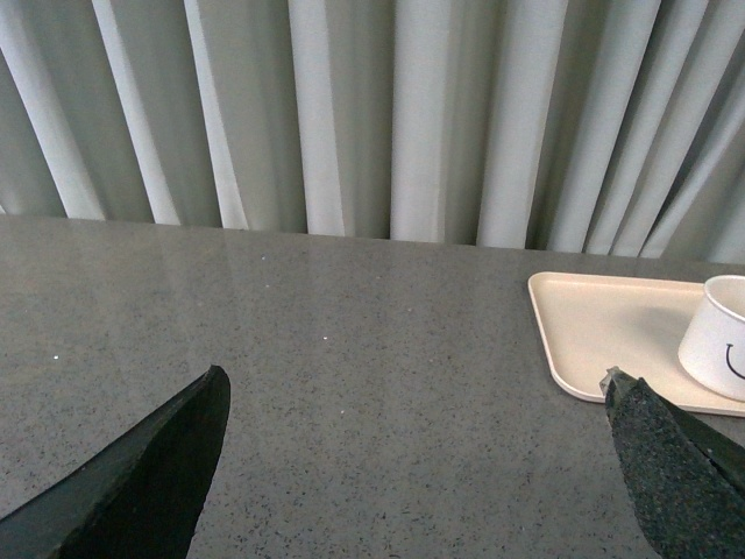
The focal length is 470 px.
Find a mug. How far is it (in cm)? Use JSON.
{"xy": [712, 346], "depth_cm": 40.7}
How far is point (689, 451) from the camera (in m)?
0.074
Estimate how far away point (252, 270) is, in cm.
63.3
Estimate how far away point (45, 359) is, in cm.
47.1
